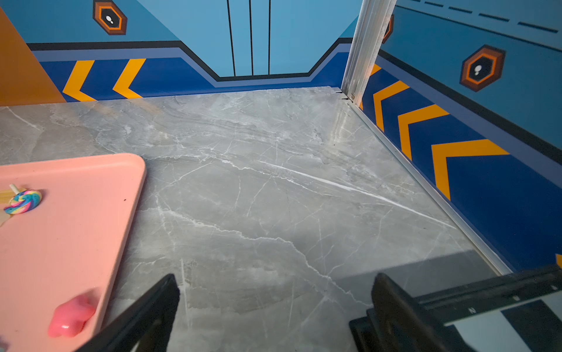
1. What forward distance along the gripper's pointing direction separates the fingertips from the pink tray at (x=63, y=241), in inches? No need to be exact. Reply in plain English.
Around 3 inches to go.
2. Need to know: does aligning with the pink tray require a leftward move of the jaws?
yep
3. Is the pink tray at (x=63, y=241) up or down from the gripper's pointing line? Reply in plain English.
Shift down.
